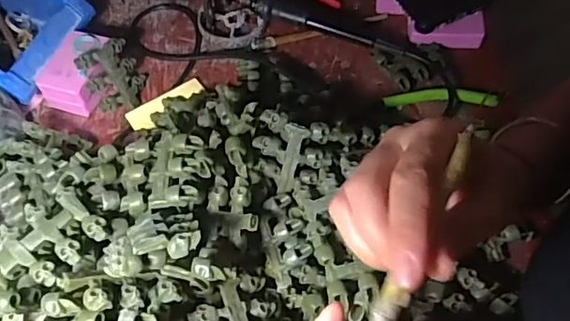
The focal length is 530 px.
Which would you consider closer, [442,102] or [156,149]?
[156,149]

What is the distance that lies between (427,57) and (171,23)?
0.262m

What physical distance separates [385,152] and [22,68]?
1.182 feet

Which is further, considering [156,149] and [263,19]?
[263,19]

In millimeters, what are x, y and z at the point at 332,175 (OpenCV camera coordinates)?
(34, 11, 377)

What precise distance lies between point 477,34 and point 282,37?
0.186 m

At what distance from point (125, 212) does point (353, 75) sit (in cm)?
25.5

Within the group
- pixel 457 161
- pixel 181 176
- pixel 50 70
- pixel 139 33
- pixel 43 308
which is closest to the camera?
pixel 457 161

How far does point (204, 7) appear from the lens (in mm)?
537

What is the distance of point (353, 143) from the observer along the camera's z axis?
1.330ft

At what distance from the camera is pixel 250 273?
359 millimetres

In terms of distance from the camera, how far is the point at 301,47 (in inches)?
20.65

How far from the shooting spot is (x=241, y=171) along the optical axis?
0.386 m

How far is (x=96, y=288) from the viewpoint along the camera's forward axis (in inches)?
11.39

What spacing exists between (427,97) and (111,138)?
0.289m

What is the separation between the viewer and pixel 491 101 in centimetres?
47.4

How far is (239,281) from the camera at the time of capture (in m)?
0.350

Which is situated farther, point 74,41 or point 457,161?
point 74,41

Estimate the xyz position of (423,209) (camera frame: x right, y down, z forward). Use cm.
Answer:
(5.9, 2.1, 22.4)

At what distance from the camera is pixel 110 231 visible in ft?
1.120

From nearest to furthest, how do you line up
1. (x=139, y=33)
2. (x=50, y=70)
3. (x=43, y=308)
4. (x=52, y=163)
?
(x=43, y=308) → (x=52, y=163) → (x=50, y=70) → (x=139, y=33)

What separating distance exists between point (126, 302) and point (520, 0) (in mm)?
1676

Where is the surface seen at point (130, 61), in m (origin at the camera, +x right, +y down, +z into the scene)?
(-0.145, -0.093, 0.495)
